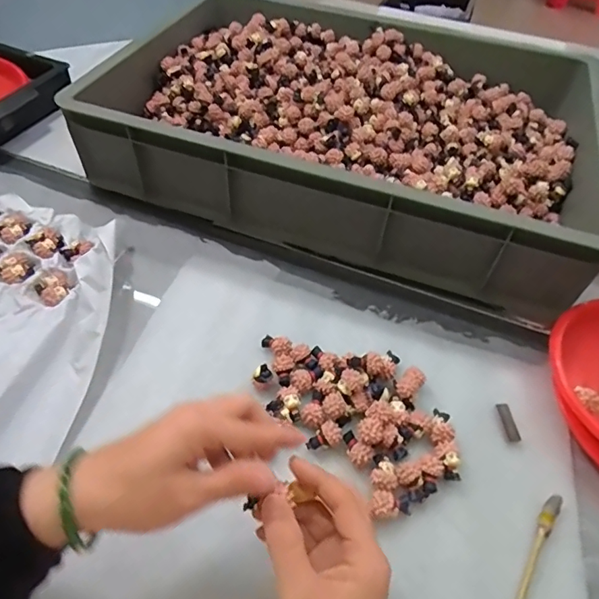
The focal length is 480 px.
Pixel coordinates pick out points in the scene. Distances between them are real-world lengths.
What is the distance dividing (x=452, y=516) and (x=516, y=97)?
1.977 feet

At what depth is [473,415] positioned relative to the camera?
447 mm

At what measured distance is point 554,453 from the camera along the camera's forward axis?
426mm

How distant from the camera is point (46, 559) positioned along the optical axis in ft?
0.964

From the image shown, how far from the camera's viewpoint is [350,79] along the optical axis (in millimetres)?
643

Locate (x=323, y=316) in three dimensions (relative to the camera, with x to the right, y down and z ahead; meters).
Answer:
(0.025, 0.016, 0.507)

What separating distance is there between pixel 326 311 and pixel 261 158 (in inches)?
6.74

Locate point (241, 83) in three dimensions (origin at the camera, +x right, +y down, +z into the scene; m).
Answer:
(-0.081, -0.301, 0.652)

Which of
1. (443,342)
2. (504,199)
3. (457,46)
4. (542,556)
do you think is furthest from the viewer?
(457,46)

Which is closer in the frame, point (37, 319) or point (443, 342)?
point (37, 319)

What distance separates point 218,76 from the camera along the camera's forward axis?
26.11 inches

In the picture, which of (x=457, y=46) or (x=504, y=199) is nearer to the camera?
(x=504, y=199)

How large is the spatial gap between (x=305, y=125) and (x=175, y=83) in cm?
19.4

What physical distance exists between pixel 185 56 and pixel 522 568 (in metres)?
0.705

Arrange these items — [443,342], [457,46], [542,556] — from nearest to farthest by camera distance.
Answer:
[542,556] → [443,342] → [457,46]

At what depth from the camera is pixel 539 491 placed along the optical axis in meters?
0.405

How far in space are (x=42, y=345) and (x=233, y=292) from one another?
0.188 m

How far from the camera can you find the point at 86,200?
60.3cm

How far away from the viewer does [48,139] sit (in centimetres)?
68.8

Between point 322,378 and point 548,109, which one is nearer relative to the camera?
point 322,378

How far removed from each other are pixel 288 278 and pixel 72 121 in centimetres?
30.3

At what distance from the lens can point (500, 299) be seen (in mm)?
536

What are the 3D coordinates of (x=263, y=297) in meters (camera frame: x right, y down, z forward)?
(-0.039, -0.003, 0.517)
